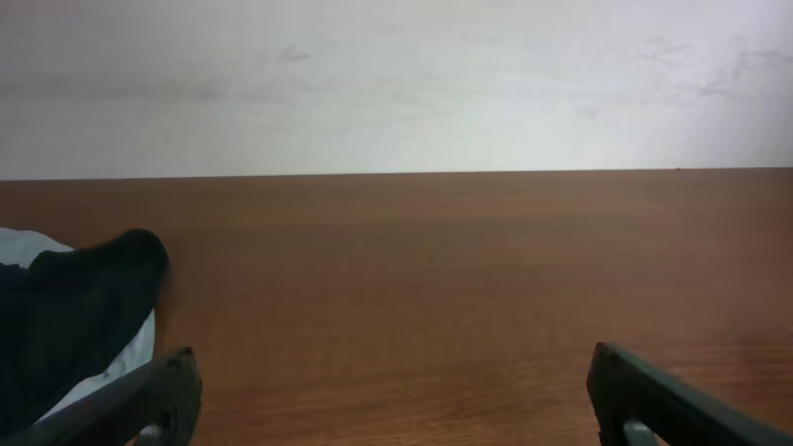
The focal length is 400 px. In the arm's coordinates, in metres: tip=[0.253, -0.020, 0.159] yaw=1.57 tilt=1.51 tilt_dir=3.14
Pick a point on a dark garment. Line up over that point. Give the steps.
Dark garment: pixel (76, 311)
Going straight down, the gripper lands: below the image
Error right in the image ≈ -0.234 m
Error up in the image ≈ 0.161 m
Image right, in the arm's axes = (cos(yaw), sin(yaw)) = (cos(1.57), sin(1.57)) = (0.001, 1.000)
Image up, in the arm's axes = (-sin(yaw), cos(yaw)) = (-1.000, 0.001)
Move = error right * image right + error up * image up = -0.234 * (0.001, 1.000) + 0.161 * (-1.000, 0.001) = (-0.161, -0.234) m
Target = tip + move = (0.253, -0.020) + (-0.161, -0.234) = (0.092, -0.254) m
Distance to move = sqrt((-0.161)^2 + (-0.234)^2) = 0.284 m
Lined up before the move (within 0.02 m)? 0.284 >= 0.02, so no
